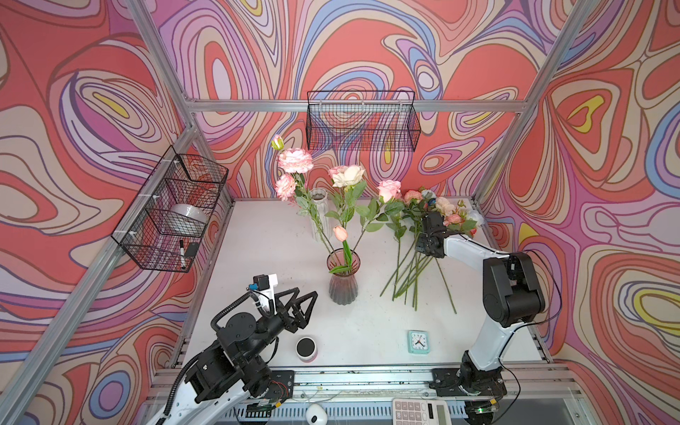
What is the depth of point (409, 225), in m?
1.133
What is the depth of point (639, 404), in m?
0.594
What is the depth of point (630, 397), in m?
0.613
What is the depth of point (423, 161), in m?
1.144
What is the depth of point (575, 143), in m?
0.753
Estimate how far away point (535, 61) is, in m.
0.847
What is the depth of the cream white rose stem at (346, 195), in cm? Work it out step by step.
Edge pixels: (344, 225), (348, 165)
Actual span ≈ 17.4 cm
Span in the image = √((348 - 344)² + (225 - 165)²) = 60 px
Focal length ≈ 260 px
Depth = focal length × actual span / span in the image = 260 × 17.4 / 60 = 75.4 cm
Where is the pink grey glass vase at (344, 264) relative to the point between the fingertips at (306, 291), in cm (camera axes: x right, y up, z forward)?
9.8, 4.9, 12.7
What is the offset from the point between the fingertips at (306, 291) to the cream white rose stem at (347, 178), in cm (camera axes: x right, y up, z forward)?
10.5, 29.5, 1.4
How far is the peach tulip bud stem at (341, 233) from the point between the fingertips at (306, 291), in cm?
18.1
